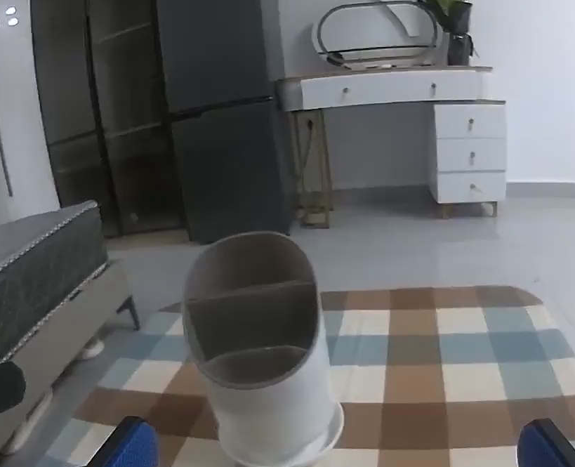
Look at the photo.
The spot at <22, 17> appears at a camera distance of 1.9 m.
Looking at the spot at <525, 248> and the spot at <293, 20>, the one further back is the spot at <293, 20>.
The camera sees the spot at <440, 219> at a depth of 1.9 m.
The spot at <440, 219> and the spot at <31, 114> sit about 2.2 m from each other.
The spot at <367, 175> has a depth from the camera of 2.4 m.
